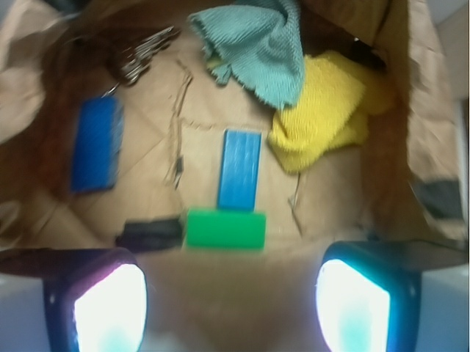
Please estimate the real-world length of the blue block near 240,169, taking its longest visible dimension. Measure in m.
My estimate is 0.062 m.

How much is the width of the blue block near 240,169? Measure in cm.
Roughly 2.9 cm.

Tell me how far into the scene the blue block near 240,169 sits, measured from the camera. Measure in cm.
Close to 18.9 cm.

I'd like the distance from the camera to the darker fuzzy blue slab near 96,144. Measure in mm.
I'd say 180 mm.

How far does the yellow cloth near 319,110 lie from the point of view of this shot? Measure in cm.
Approximately 16.9 cm.

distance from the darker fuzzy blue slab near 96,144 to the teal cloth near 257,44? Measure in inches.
Roughly 5.6 in in a straight line.

